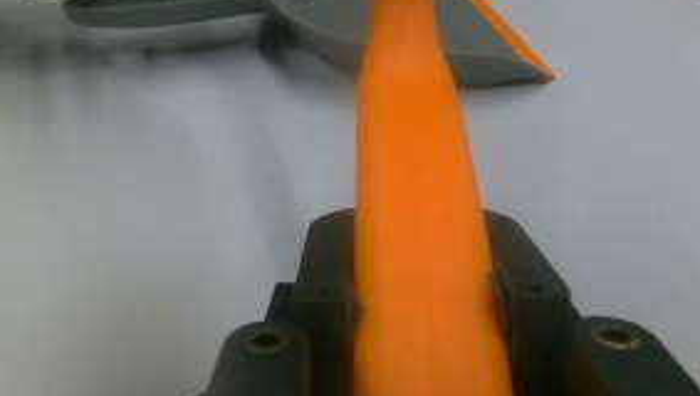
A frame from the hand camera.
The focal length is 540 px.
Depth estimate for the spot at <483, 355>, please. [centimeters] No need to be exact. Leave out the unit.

7

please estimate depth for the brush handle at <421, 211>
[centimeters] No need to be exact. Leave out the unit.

8

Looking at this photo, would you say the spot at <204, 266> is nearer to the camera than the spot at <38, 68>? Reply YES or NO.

YES

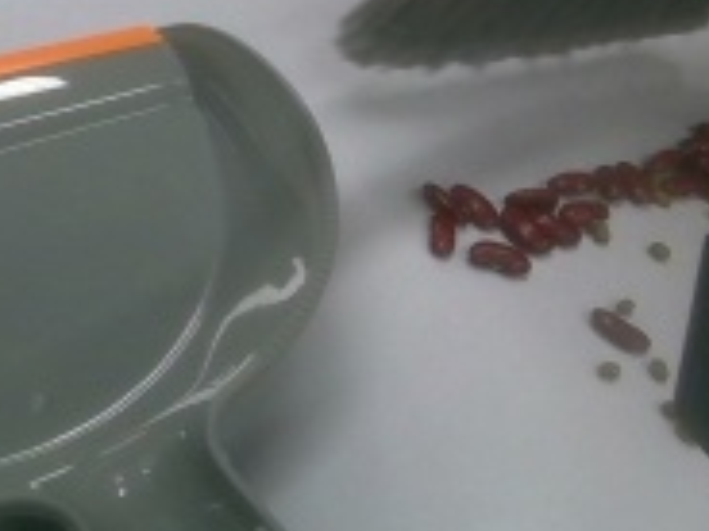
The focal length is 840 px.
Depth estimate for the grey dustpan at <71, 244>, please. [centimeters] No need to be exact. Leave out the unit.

19

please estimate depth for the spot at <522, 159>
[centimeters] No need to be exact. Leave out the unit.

26

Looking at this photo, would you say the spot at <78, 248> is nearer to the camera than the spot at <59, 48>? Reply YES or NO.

YES

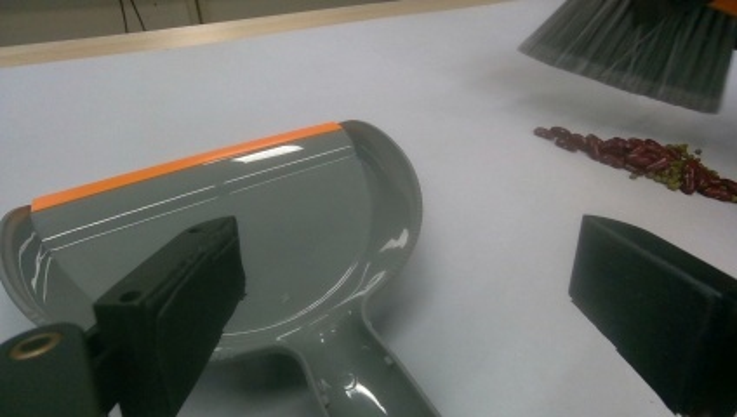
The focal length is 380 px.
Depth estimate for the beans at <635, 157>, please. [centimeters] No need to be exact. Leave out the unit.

26

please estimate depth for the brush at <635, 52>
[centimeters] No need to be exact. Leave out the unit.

26

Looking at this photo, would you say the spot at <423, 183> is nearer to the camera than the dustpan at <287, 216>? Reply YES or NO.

NO

